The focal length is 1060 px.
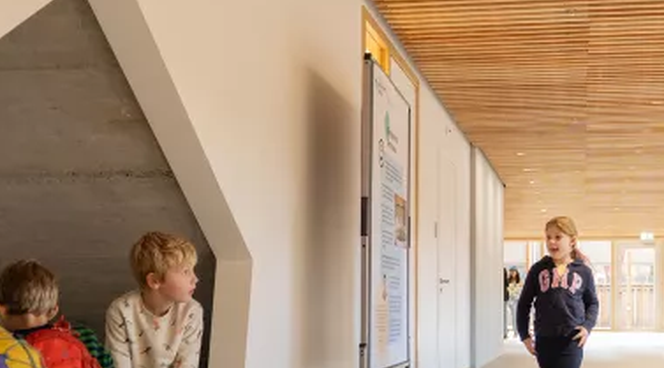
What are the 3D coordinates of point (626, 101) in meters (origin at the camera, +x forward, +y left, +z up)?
(9.97, -2.78, 0.78)

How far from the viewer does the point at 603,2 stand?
6.78 m

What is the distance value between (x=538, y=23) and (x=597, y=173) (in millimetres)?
8609

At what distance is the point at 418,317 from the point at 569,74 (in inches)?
95.8

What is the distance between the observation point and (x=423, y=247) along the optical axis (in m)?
8.43

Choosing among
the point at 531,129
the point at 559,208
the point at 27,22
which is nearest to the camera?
the point at 27,22

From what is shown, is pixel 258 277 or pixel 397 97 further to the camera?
pixel 397 97

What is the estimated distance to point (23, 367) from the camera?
2.30m

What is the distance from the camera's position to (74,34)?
333cm

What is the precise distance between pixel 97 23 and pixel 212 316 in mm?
1233

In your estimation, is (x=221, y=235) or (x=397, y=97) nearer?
(x=221, y=235)

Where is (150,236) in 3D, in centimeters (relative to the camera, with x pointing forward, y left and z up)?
(328, 55, -16)

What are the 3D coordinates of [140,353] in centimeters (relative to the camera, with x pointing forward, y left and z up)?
(329, 59, -52)

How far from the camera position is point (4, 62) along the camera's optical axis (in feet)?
11.1

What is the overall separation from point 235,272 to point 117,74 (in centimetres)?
92

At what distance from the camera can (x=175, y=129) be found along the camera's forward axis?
3573mm

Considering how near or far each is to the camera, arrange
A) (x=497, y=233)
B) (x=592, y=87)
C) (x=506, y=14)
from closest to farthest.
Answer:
1. (x=506, y=14)
2. (x=592, y=87)
3. (x=497, y=233)

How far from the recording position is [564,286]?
510 cm

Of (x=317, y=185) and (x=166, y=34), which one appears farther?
(x=317, y=185)

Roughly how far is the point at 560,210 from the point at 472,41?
14.4 metres

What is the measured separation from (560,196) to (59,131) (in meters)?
15.9

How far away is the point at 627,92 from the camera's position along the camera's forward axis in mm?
9574

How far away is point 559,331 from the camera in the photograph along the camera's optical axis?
5038 mm
